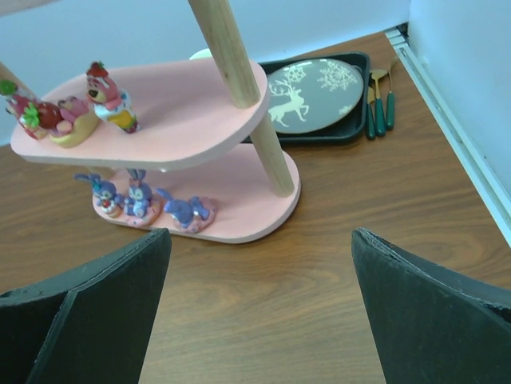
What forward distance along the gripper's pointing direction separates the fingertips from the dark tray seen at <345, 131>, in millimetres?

Around 333 mm

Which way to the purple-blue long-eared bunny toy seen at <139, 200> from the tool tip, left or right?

Left

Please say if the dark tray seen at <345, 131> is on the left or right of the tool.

Right

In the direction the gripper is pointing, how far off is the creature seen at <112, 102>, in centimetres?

Around 19.5 cm

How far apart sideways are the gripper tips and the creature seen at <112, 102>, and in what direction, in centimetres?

15.1 cm left

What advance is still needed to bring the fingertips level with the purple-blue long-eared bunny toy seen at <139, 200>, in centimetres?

Around 22.3 cm

